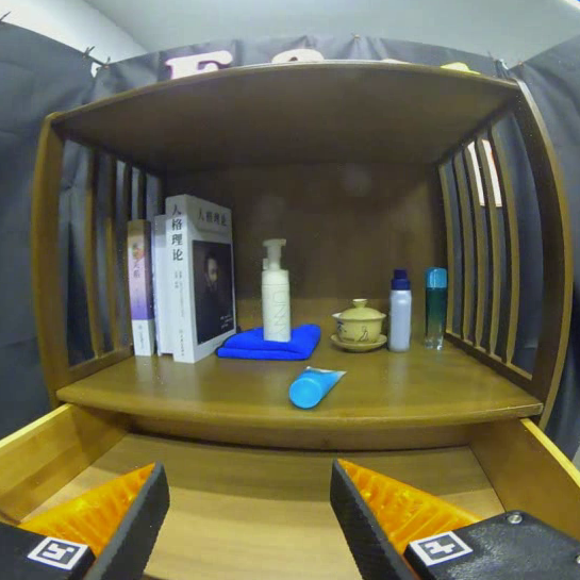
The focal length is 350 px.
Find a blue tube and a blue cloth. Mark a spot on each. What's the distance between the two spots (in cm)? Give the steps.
Blue tube: at (308, 388), depth ~ 30.6 cm
Blue cloth: at (247, 346), depth ~ 50.8 cm
Gap in the image plane ~ 6.0 cm
Depth gap = 50.8 - 30.6 = 20.2 cm
Straight-line distance = sqrt(gap in the image plane**2 + depth gap**2) = sqrt(6.0**2 + 20.2**2) = 21.1 cm
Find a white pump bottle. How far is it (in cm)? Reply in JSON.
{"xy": [275, 277], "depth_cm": 53.7}
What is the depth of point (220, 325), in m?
0.57
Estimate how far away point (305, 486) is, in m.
0.34
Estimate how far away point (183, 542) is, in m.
0.25
